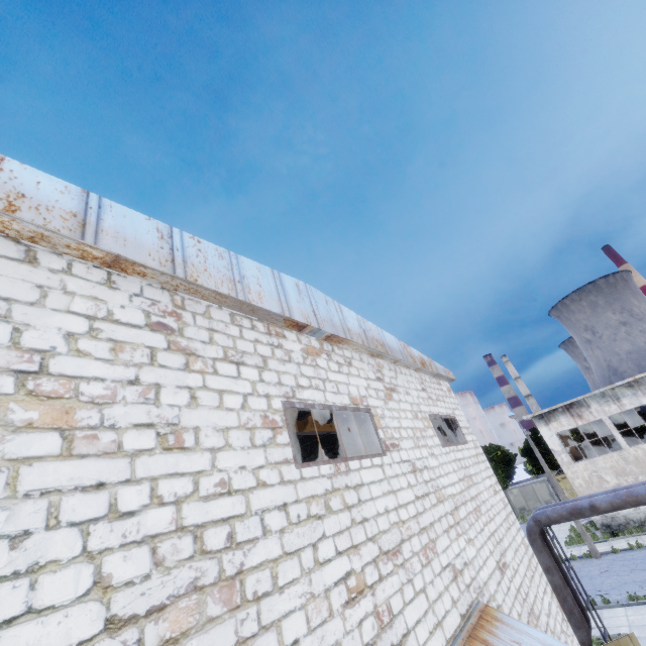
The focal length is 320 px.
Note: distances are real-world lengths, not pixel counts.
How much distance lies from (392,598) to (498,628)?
2.81m

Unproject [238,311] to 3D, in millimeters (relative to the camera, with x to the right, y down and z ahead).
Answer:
(-1432, -197, 5488)

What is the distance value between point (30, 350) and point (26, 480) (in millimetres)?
1131

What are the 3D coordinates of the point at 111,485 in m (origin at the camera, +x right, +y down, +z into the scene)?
(-1.89, 1.45, 2.88)

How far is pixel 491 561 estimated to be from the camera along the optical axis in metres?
8.04

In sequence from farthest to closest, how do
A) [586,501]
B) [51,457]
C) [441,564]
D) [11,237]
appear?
[586,501]
[441,564]
[11,237]
[51,457]

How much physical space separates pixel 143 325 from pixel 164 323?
275mm

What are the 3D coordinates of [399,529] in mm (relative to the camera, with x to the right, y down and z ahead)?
(1372, 3717, 5816)

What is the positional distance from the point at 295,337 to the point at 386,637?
4684 millimetres

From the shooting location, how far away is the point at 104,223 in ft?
12.9

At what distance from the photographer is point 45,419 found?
109 inches

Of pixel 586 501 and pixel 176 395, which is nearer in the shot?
pixel 176 395

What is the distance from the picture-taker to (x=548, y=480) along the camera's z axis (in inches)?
1815

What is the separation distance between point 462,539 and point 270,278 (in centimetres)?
739

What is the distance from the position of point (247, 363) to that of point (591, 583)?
26.5 m

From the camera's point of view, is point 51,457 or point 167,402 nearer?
point 51,457

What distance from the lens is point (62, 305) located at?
3354mm

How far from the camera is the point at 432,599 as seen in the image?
5520 mm

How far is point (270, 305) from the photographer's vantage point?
5801 mm

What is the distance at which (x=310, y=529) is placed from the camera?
14.1 ft

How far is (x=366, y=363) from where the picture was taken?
8.46 meters

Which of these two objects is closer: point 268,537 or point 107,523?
point 107,523

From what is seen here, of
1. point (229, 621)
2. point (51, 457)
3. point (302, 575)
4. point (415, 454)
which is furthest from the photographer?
point (415, 454)
